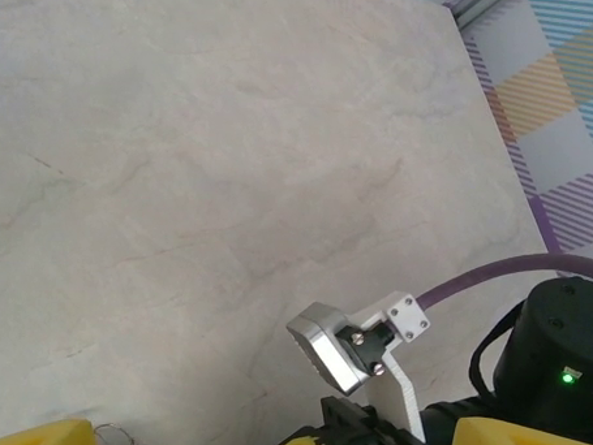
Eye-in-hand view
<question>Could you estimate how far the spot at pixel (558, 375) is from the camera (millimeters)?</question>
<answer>225 millimeters</answer>
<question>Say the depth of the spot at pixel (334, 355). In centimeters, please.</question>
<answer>25.1 centimeters</answer>
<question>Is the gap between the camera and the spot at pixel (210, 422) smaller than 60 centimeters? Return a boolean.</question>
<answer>True</answer>
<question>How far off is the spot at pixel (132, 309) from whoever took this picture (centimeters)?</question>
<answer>29.9 centimeters</answer>
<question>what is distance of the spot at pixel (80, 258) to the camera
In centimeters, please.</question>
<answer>29.2 centimeters</answer>
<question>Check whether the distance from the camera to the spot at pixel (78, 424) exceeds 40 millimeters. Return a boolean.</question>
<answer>True</answer>
